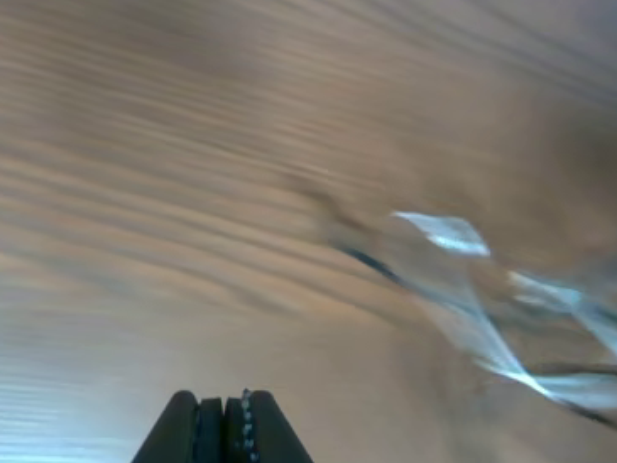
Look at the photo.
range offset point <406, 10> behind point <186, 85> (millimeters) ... 82
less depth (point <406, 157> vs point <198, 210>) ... point <198, 210>
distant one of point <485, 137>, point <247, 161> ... point <485, 137>
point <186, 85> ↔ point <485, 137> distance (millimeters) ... 227
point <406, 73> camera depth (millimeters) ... 389
